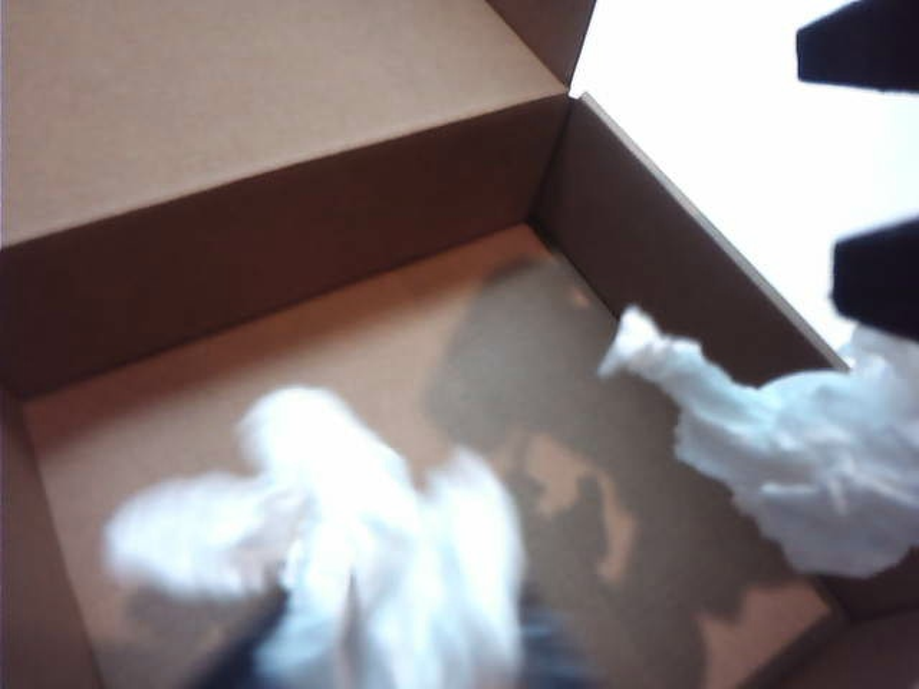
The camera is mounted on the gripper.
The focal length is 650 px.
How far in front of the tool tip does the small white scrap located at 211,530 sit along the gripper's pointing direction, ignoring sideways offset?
approx. 2.9 inches

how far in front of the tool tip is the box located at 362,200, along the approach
approx. 5.6 inches

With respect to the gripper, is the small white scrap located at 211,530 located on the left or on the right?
left

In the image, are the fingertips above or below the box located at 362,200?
below

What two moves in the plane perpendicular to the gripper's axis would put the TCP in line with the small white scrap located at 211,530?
2.6 inches left, 2.3 inches down

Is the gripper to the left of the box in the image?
nope

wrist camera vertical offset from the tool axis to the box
0.7 inches up

